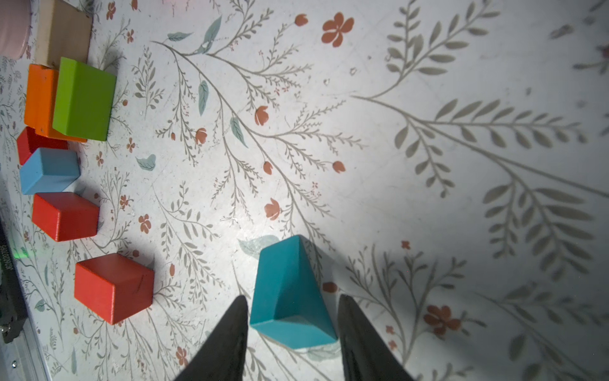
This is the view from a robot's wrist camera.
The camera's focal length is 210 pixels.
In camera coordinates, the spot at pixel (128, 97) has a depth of 196 mm.
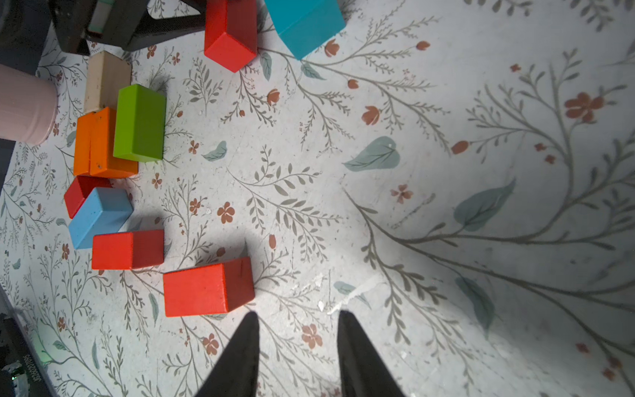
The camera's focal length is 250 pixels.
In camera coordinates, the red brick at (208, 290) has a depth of 165 mm.
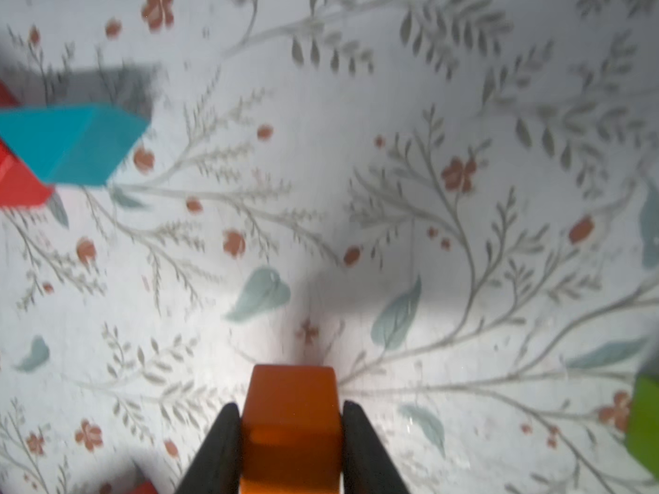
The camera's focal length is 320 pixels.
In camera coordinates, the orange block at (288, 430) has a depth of 78 mm.
